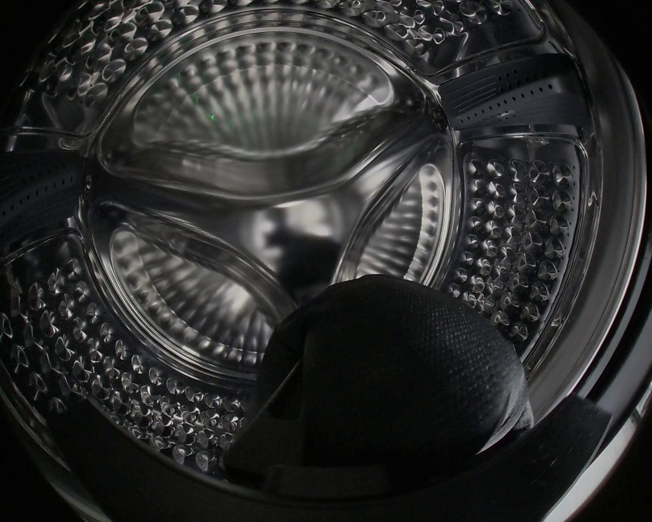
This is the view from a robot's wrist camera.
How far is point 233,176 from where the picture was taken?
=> 125 millimeters
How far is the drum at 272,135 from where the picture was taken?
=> 123 millimeters
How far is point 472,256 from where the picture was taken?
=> 216 millimeters
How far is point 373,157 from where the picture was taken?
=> 156 millimeters
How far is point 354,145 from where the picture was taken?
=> 147 millimeters
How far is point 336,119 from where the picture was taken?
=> 137 millimeters
